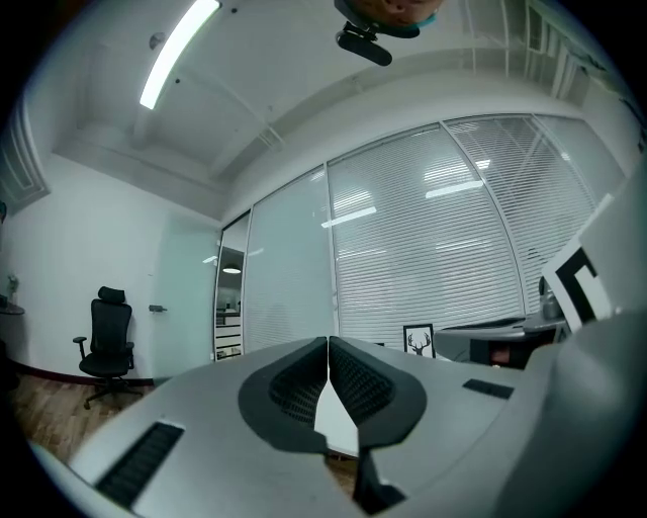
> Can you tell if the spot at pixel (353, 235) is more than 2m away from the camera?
Nope.
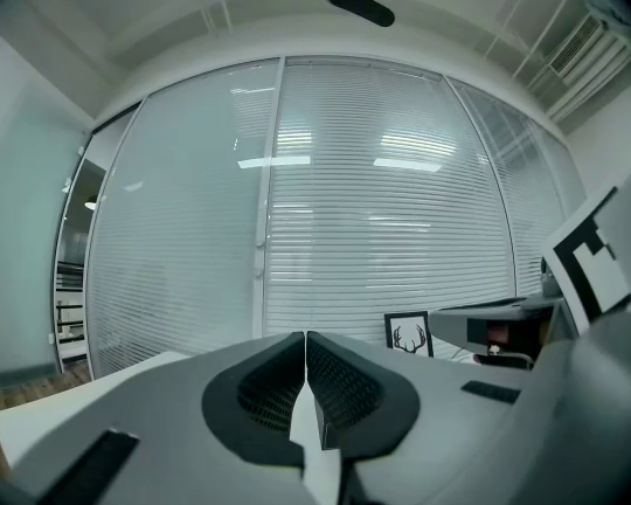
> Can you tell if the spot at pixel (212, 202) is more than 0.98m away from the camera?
Nope.
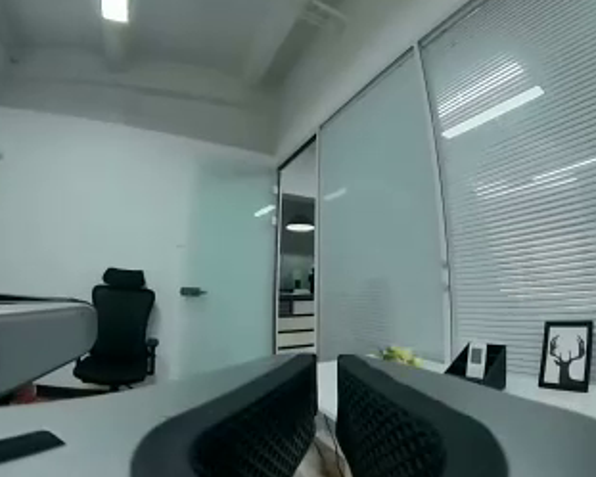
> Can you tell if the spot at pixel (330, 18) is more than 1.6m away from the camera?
Yep.
